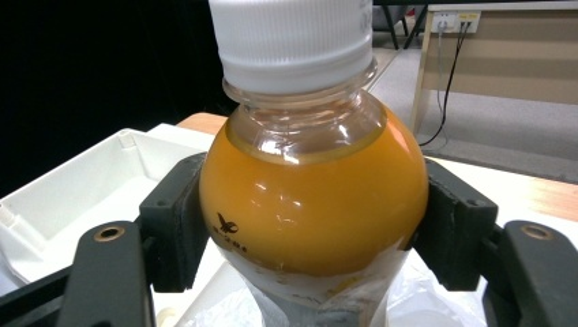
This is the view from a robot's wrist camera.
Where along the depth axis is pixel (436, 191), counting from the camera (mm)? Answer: 83
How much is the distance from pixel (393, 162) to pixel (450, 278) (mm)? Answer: 37
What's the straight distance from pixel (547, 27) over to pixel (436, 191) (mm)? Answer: 1451
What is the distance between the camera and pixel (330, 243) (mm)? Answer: 65
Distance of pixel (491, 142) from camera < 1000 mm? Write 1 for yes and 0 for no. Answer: 0
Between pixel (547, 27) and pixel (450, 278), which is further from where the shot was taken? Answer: pixel (547, 27)
